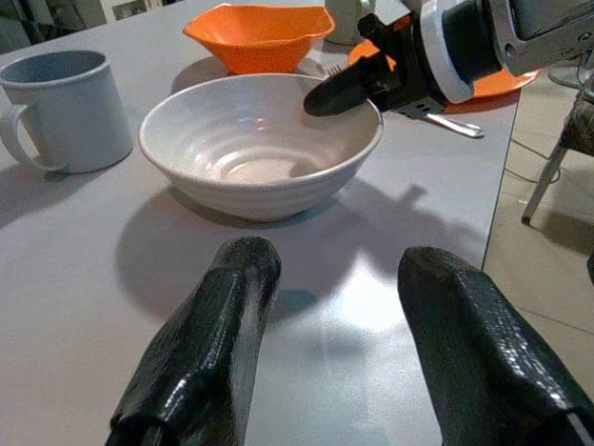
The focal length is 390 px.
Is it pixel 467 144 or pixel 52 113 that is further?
pixel 467 144

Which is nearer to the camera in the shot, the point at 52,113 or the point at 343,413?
the point at 343,413

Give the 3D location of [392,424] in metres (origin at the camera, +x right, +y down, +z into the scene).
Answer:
(0.042, 0.088, 0.168)

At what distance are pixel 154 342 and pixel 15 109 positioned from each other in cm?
29.6

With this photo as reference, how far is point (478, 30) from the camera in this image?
0.21 metres

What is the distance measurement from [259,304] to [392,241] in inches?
7.27

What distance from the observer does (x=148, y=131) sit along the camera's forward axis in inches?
10.03

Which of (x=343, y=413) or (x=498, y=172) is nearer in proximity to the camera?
(x=343, y=413)

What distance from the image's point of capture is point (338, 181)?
0.766ft

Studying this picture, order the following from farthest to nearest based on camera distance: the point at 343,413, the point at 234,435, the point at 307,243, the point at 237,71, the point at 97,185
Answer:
the point at 237,71 → the point at 97,185 → the point at 307,243 → the point at 343,413 → the point at 234,435

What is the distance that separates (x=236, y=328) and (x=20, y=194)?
325 millimetres

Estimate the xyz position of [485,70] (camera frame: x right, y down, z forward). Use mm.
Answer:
(110, -89, 223)

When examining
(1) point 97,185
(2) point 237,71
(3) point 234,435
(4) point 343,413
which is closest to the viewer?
(3) point 234,435

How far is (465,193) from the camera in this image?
29.6 centimetres

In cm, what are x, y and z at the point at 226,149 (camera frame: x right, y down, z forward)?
(-5.7, -5.9, 31.2)

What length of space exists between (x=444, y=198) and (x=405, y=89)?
3.64 inches

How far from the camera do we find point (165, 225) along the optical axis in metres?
0.27

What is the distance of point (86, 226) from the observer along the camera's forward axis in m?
0.28

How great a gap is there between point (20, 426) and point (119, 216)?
14.4 cm

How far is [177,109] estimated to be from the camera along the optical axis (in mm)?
286

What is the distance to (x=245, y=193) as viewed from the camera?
215 mm

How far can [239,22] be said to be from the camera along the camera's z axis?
1.747ft

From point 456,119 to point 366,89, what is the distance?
173 mm
